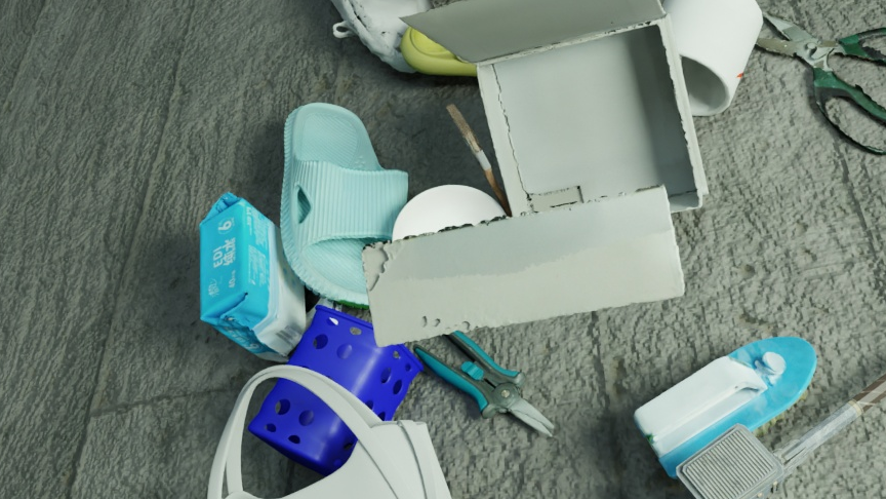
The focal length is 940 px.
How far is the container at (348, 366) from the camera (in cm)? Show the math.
Edge pixels: (370, 323), (286, 457)
True size parallel to the image plane ≈ 12.9 cm
Size in pixels = sqrt((370 - 286)^2 + (457 - 323)^2) = 158 px
Depth = focal length * true size / size in pixels = 940 * 12.9 / 158 = 76.7 cm
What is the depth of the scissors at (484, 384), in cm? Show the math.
Edge pixels: (445, 336), (553, 429)
True size parallel to the image plane ≈ 11.6 cm
Size in pixels = sqrt((553 - 445)^2 + (429 - 336)^2) = 143 px
Depth = focal length * true size / size in pixels = 940 * 11.6 / 143 = 76.3 cm
